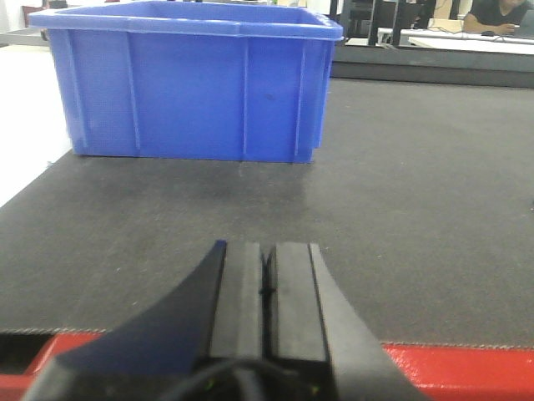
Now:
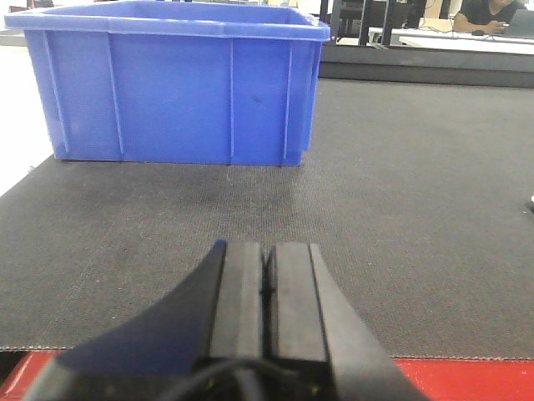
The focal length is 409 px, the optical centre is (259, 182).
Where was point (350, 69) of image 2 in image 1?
[359, 69]
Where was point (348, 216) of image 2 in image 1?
[358, 211]
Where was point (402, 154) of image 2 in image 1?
[411, 152]
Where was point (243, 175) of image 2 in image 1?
[255, 171]
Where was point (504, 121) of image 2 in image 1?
[513, 121]
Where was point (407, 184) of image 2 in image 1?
[416, 181]
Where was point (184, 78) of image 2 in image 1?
[199, 76]
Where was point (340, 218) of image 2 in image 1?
[351, 213]
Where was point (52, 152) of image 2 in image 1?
[71, 147]
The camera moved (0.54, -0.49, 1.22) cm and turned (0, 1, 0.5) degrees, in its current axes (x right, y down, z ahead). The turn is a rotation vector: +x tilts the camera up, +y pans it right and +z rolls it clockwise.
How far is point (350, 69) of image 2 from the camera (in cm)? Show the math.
In image 1: (359, 69)
Lens distortion: small
With the camera's turn undone = (359, 69) rotated by (0, -1, -0.5) degrees = (350, 69)
Disparity in x = 350 - 350 = 0 px, too small to triangulate
Depth ≈ 108.4 cm
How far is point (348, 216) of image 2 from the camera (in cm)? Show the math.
In image 1: (358, 211)
Lens distortion: small
With the camera's turn undone = (358, 211) rotated by (0, -1, -0.5) degrees = (351, 210)
Disparity in y = 210 - 216 = -6 px, too small to triangulate
Depth ≈ 41.0 cm
